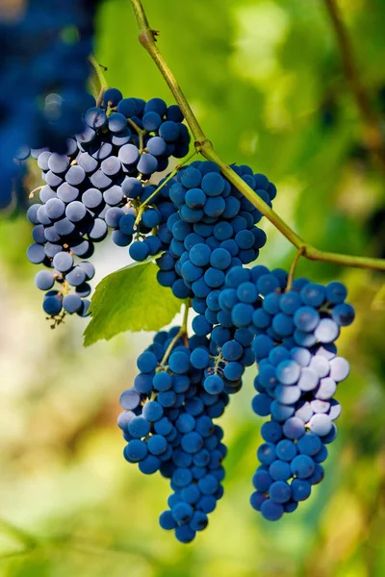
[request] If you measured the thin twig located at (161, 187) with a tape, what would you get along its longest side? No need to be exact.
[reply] Roughly 6 cm at its longest.
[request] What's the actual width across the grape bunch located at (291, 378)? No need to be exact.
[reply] My estimate is 5 cm.
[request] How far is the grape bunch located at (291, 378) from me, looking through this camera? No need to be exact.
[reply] Somewhere near 62 cm.
